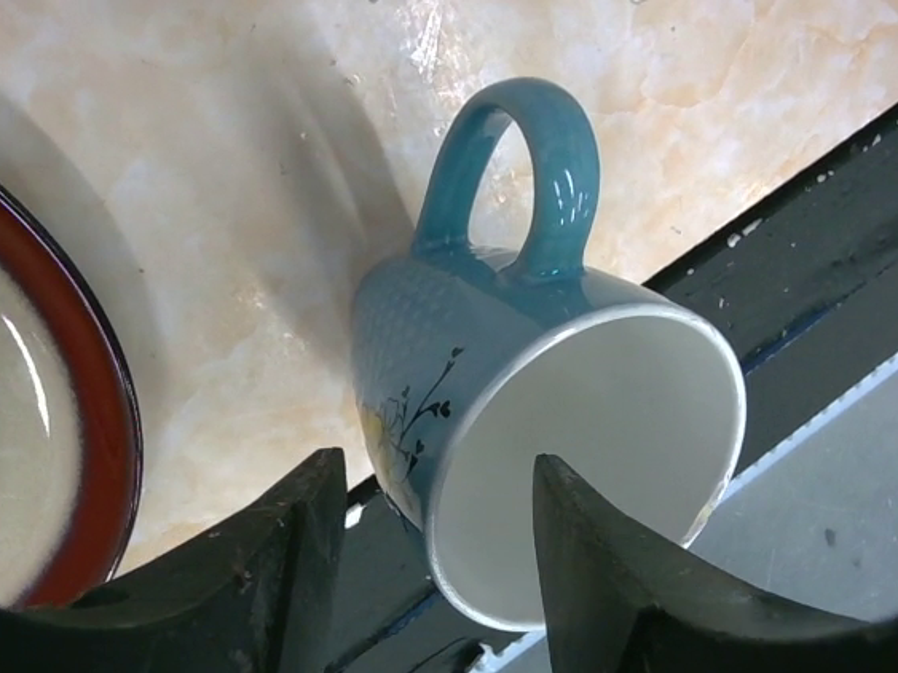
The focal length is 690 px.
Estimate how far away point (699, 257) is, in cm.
27.3
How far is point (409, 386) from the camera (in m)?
0.149
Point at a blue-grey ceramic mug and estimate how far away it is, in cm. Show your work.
Position in the image: (417, 342)
Edges: (368, 450), (634, 284)
Size in the image = √((634 - 368)² + (450 - 284)²) = 314 px
Actual size ≈ 7.0 cm
Distance from the camera = focal length × actual size / size in the image = 690 × 7.0 / 314 = 15.4 cm
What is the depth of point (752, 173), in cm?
26.4
